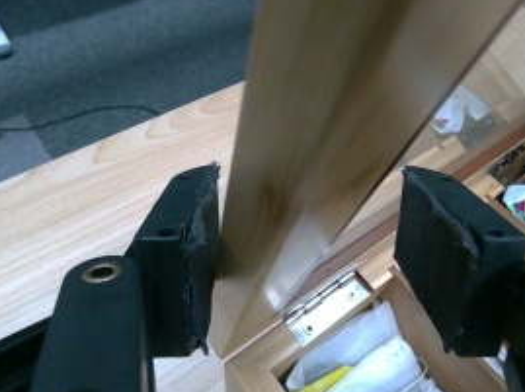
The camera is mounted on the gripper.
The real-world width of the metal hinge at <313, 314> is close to 1.4 cm.
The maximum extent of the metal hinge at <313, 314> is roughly 3.5 cm.
